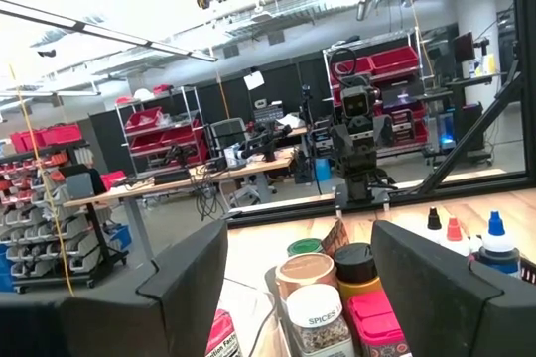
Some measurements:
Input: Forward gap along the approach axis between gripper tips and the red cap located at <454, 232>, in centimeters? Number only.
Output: 19.9
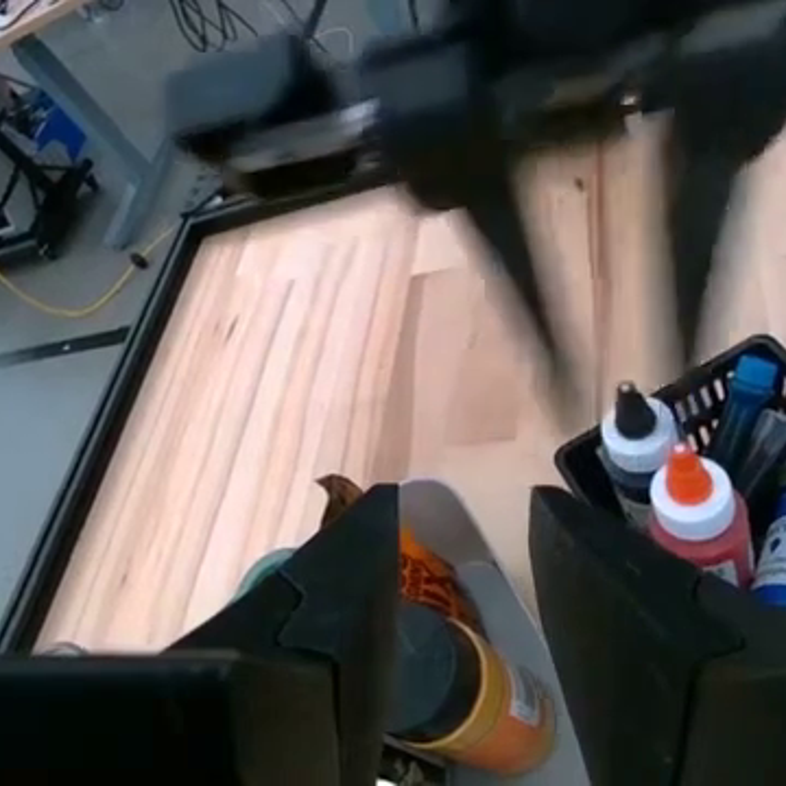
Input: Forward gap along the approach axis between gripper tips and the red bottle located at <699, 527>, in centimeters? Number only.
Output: 11.7
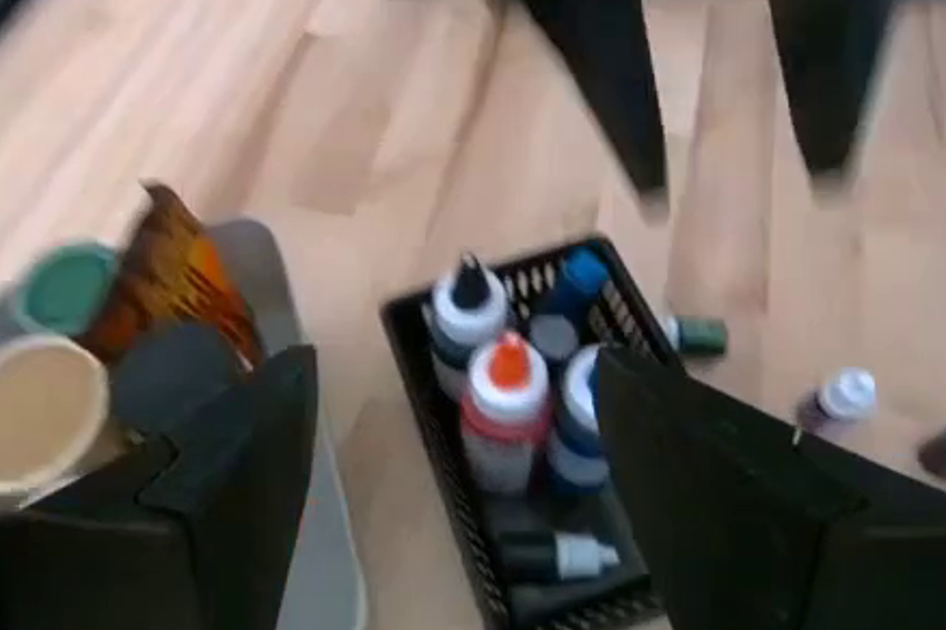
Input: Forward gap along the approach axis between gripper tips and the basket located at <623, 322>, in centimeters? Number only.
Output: 19.9
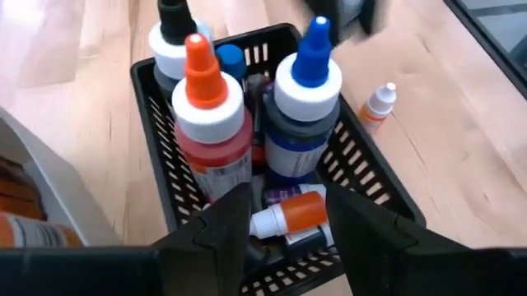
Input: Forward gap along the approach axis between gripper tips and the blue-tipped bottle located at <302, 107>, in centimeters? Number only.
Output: 0.8
